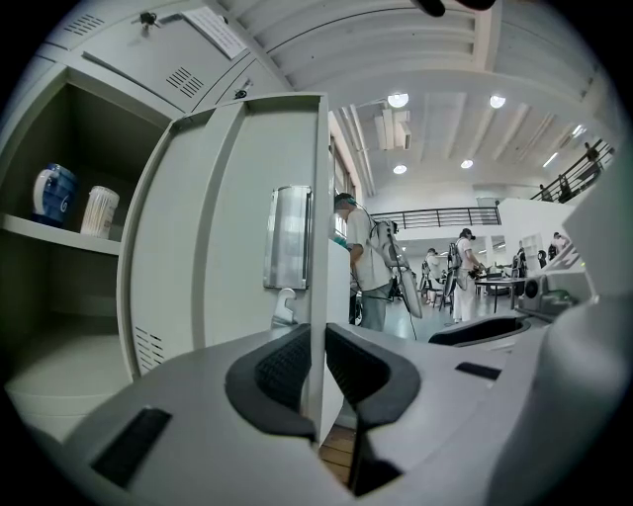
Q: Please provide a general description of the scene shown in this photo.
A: A wide-angle view shows the dark-tipped jaws of a gripper in front of a light grey metal locker whose door stands open. Two cup-like items, one blue and one white, rest on a shelf inside the locker. Beyond the door, several people stand in a large, bright room with a high ceiling and an upper railing.
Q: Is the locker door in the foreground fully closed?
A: No, it is open.
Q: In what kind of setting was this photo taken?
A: A large indoor room with a high ceiling.
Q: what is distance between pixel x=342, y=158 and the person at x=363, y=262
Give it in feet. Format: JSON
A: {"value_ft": 12.8}
